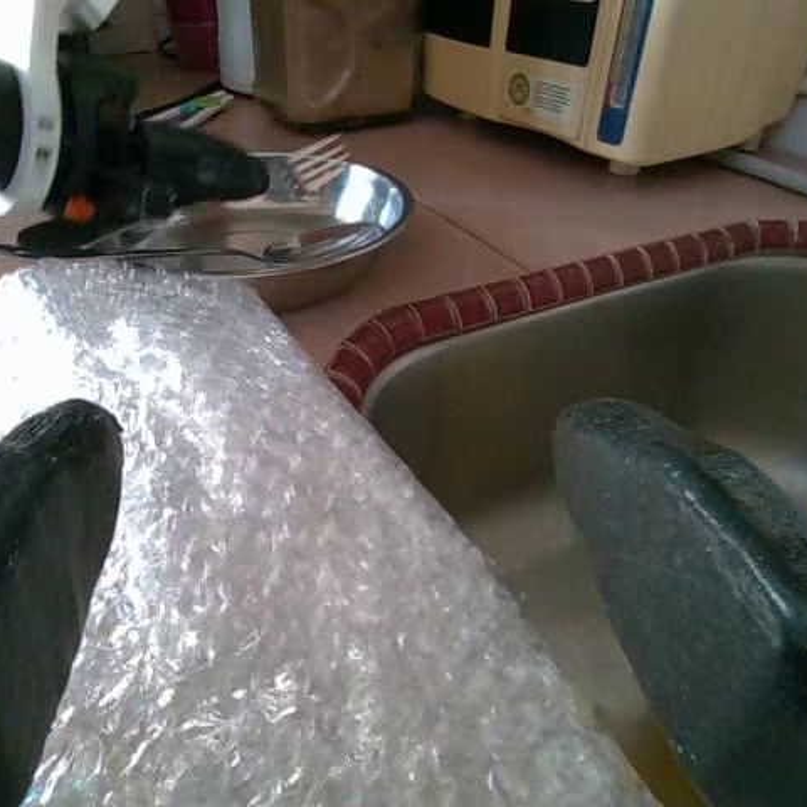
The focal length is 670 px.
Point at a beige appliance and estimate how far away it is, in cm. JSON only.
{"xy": [644, 83], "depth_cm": 34.9}
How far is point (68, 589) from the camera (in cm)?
7.8
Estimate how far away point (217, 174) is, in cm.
29.1
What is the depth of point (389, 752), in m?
0.10
